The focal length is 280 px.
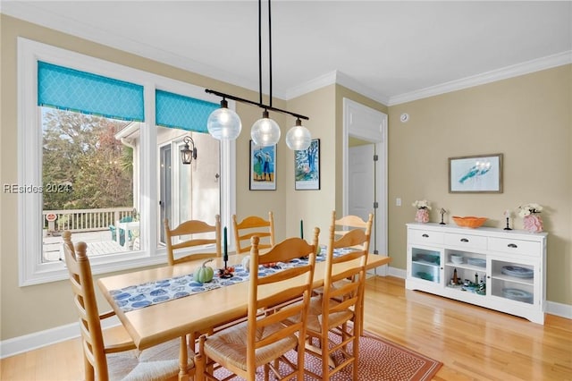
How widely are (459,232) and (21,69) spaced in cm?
445

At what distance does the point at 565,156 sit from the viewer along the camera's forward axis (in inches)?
115

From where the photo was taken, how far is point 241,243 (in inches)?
140

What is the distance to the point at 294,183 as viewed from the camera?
3.92m

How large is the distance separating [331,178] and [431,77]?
175 cm

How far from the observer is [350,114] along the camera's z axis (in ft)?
12.0

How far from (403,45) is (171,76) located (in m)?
2.38

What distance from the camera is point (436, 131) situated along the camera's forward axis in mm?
3840

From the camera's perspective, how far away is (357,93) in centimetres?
378

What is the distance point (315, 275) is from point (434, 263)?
2443mm

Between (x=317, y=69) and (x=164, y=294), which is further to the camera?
(x=317, y=69)

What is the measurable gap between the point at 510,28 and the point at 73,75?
3.79 metres

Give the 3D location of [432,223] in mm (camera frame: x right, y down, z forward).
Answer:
(1958, 437, 3789)

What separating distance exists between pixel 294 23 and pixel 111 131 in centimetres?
203

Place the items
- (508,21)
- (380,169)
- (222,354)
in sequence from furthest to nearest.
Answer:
(380,169) > (508,21) > (222,354)

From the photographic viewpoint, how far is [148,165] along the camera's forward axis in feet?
9.39

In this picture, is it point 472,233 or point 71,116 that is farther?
point 472,233

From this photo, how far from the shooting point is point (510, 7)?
7.09ft

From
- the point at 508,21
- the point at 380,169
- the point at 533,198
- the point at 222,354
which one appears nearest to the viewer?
the point at 222,354

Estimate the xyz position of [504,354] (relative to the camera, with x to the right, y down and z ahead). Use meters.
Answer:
(1.73, 1.30, 2.24)

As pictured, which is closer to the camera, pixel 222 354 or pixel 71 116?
pixel 222 354

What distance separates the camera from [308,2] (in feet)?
6.97

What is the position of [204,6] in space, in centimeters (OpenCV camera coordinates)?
(-63, -141, 218)
